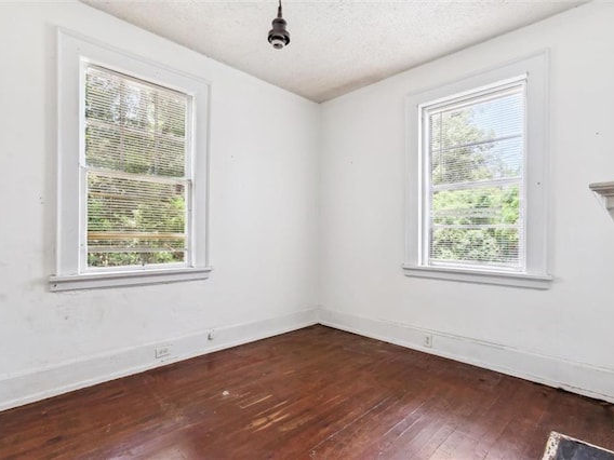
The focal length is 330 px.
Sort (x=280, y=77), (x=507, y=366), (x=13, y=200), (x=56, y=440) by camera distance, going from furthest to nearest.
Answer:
(x=280, y=77) → (x=507, y=366) → (x=13, y=200) → (x=56, y=440)

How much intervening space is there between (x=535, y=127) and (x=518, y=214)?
705 mm

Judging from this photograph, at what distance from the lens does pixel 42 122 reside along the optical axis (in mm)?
2319

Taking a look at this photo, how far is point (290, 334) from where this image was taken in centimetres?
388

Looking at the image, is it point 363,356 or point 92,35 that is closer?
point 92,35

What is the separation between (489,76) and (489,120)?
0.37 metres

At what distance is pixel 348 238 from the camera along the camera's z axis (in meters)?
4.10

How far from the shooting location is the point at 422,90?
11.2 feet

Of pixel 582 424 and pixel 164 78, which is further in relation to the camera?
pixel 164 78

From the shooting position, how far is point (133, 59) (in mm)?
2744

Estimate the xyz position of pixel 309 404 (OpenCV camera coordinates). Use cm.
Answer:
(2, 120, 228)

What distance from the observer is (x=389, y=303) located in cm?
366

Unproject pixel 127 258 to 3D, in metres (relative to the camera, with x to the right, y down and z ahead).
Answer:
(-1.52, 0.24, 2.78)

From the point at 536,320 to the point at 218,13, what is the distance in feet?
11.4

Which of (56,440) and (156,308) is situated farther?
(156,308)

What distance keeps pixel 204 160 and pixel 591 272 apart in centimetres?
332

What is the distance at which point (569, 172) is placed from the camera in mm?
2571

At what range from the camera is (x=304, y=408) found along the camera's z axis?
2.22 m

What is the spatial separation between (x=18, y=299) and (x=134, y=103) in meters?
1.73

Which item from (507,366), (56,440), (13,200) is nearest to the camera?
(56,440)

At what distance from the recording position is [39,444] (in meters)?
1.80

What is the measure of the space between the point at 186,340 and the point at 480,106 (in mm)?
3476

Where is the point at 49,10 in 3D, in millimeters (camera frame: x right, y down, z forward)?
(-1830, -1560, 2326)
